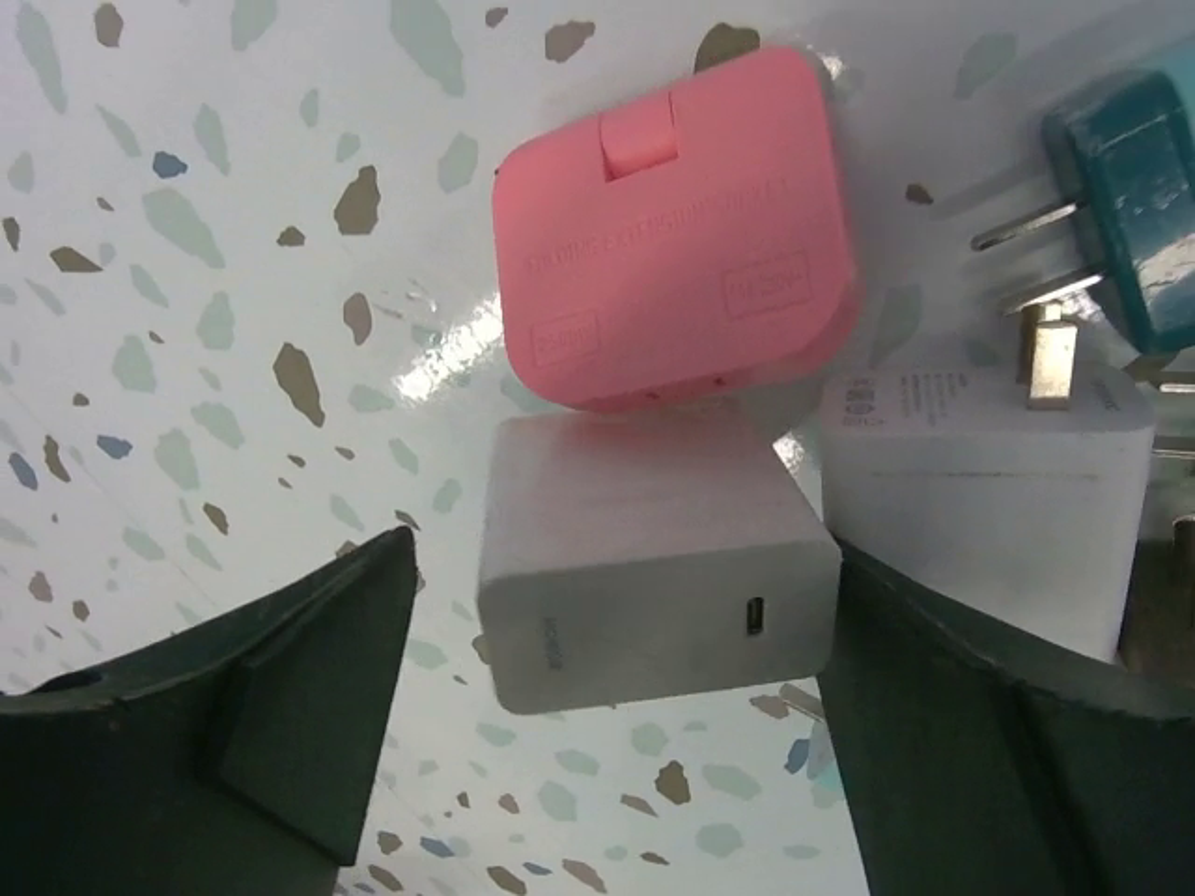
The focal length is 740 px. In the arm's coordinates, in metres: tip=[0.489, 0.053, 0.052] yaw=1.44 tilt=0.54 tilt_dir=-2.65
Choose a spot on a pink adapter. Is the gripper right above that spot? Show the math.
Pink adapter: pixel (674, 241)
Going straight down, the gripper lands at: (605, 547)
Offset right in the picture ≈ 0.010 m
Offset up in the picture ≈ 0.060 m
Picture right, in the arm's axes = (cos(yaw), sin(yaw)) = (cos(1.44), sin(1.44)) = (0.130, 0.991)
Picture up, in the arm's axes = (-sin(yaw), cos(yaw)) = (-0.991, 0.130)
Move = offset right · picture right + offset up · picture up = 0.010 · (0.130, 0.991) + 0.060 · (-0.991, 0.130) = (-0.058, 0.018) m
Goal = tip + move = (0.489, 0.053) + (-0.058, 0.018) = (0.431, 0.071) m
Distance to move = √((-0.058)² + 0.018²) = 0.061 m
Lined up (within 0.02 m)? 0.061 ≥ 0.02, so no
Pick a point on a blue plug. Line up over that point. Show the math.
Blue plug: pixel (1117, 139)
Going straight down, the gripper lands at: (605, 547)
Offset right in the picture ≈ 0.074 m
Offset up in the picture ≈ 0.077 m
Picture right, in the arm's axes = (cos(yaw), sin(yaw)) = (cos(1.44), sin(1.44)) = (0.130, 0.991)
Picture up, in the arm's axes = (-sin(yaw), cos(yaw)) = (-0.991, 0.130)
Move = offset right · picture right + offset up · picture up = 0.074 · (0.130, 0.991) + 0.077 · (-0.991, 0.130) = (-0.067, 0.083) m
Goal = tip + move = (0.489, 0.053) + (-0.067, 0.083) = (0.422, 0.136) m
Distance to move = √((-0.067)² + 0.083²) = 0.107 m
Lined up already (within 0.02 m)? 0.107 ≥ 0.02, so no
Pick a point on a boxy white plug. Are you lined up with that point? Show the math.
Boxy white plug: pixel (661, 560)
Going straight down, the gripper lands at: (605, 547)
Offset right in the picture ≈ 0.021 m
Offset up in the picture ≈ 0.024 m
Picture right, in the arm's axes = (cos(yaw), sin(yaw)) = (cos(1.44), sin(1.44)) = (0.130, 0.991)
Picture up, in the arm's axes = (-sin(yaw), cos(yaw)) = (-0.991, 0.130)
Move = offset right · picture right + offset up · picture up = 0.021 · (0.130, 0.991) + 0.024 · (-0.991, 0.130) = (-0.021, 0.024) m
Goal = tip + move = (0.489, 0.053) + (-0.021, 0.024) = (0.468, 0.077) m
Distance to move = √((-0.021)² + 0.024²) = 0.032 m
Lined up (within 0.02 m)? 0.032 ≥ 0.02, so no
